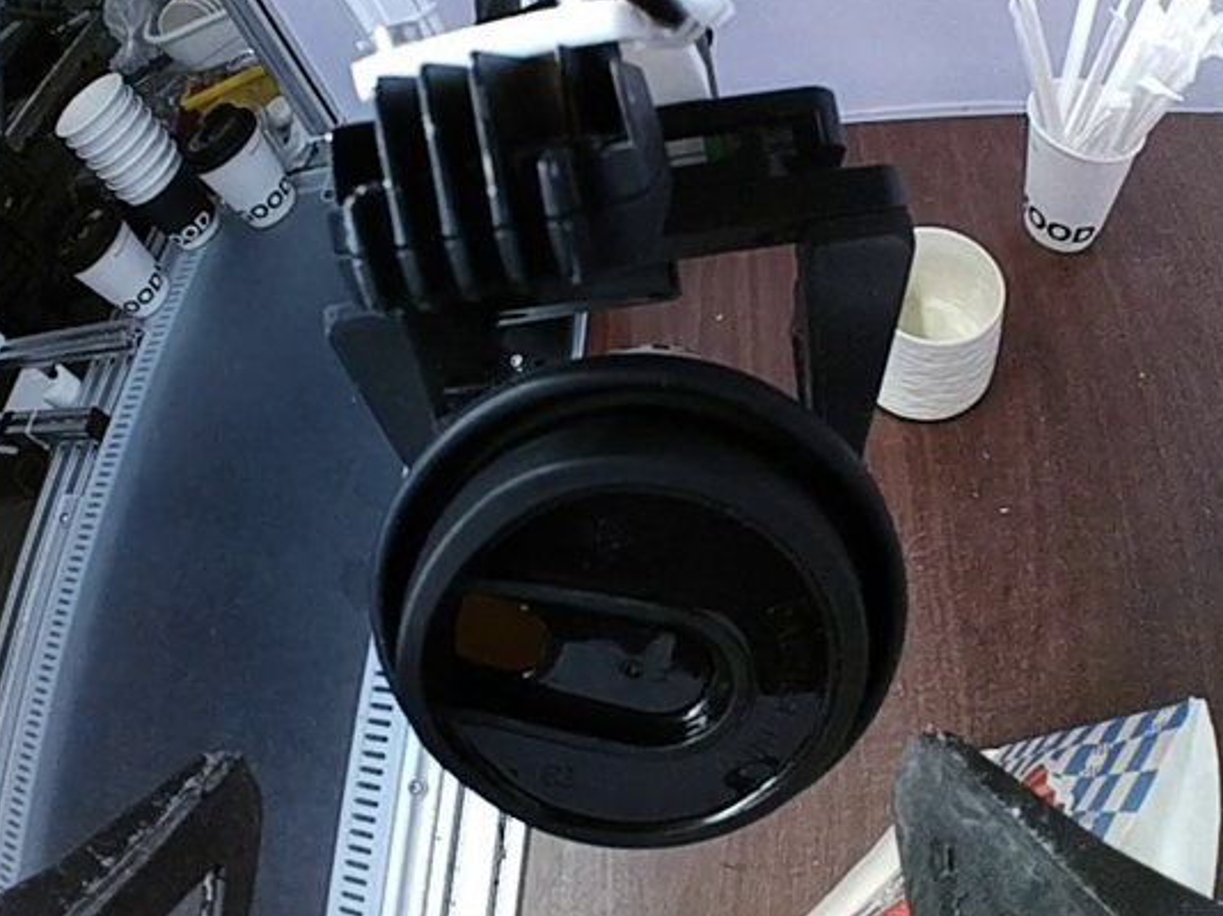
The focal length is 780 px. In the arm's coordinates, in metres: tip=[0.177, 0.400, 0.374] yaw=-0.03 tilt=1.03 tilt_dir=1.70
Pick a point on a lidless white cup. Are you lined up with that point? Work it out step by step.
Lidless white cup: pixel (949, 340)
Where the gripper would land, going straight down: (620, 806)
Offset right in the image: about 0.164 m
Offset up in the image: about 0.264 m
Image right, in the arm's axes = (cos(yaw), sin(yaw)) = (cos(-0.03), sin(-0.03)) = (1.000, -0.030)
Image up, in the arm's axes = (-sin(yaw), cos(yaw)) = (0.030, 1.000)
Move = offset right * image right + offset up * image up = 0.164 * (1.000, -0.030) + 0.264 * (0.030, 1.000) = (0.172, 0.259) m
New position = tip + move = (0.177, 0.400) + (0.172, 0.259) = (0.349, 0.659) m
Distance to move = sqrt(0.172^2 + 0.259^2) = 0.311 m
Lined up (within 0.02 m)? 0.311 >= 0.02, so no
